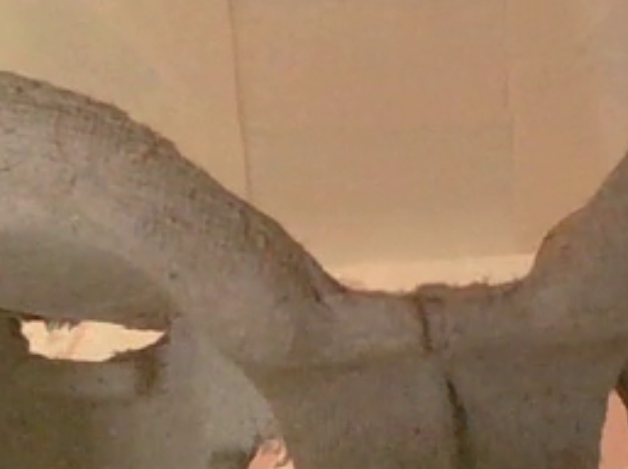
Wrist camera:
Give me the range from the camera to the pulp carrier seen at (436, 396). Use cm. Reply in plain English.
6.8 cm, roughly.
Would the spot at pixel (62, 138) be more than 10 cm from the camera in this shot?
Nope
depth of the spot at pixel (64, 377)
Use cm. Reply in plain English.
Roughly 11.5 cm.
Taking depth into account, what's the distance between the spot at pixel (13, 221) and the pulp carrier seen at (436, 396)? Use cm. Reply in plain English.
Somewhere around 3.3 cm.
